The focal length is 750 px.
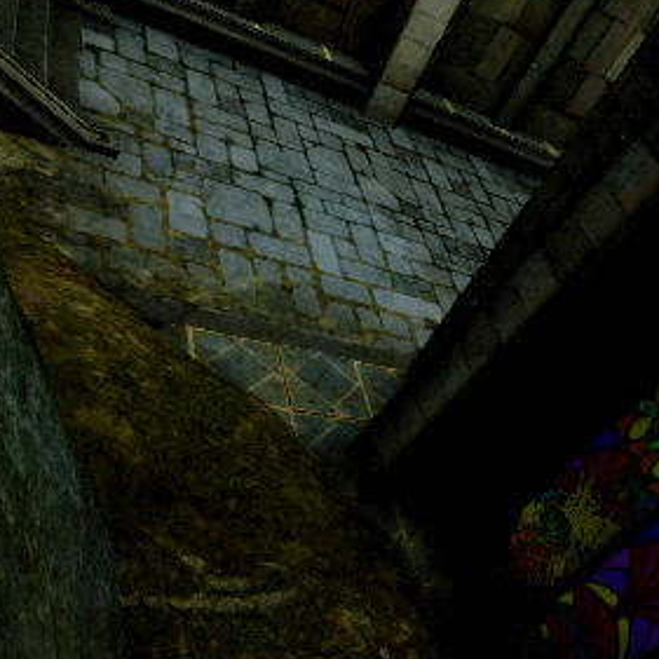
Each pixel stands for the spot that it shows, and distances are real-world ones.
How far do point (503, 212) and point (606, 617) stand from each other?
9.56m

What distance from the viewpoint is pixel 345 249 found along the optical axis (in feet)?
39.1

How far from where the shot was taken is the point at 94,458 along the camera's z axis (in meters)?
5.75

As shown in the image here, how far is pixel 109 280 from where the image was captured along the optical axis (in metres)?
8.99

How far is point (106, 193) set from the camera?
10215 mm

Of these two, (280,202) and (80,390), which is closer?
(80,390)

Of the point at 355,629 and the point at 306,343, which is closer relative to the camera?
the point at 355,629

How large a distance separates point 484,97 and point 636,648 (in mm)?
12701

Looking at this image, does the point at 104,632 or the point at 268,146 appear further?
the point at 268,146

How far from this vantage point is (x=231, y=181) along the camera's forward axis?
38.8ft

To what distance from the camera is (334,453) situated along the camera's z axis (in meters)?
8.09

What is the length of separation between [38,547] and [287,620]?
361cm

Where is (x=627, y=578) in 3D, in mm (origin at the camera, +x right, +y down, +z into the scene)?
(3703, 3092, 8750)

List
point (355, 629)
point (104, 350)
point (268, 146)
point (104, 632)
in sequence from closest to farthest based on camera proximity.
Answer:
1. point (104, 632)
2. point (355, 629)
3. point (104, 350)
4. point (268, 146)

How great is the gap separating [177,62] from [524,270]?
9.20 m

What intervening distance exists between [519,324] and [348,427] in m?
2.71

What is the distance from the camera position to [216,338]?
8.63 meters

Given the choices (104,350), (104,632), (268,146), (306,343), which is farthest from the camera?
(268,146)

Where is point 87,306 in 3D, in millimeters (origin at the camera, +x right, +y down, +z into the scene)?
(-2345, -155, 7611)

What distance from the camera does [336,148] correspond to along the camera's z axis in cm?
1432

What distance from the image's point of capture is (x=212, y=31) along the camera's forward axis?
14.6 metres

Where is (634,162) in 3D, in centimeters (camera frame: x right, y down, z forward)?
(233, -120, 597)

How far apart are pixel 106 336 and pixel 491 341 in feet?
11.7
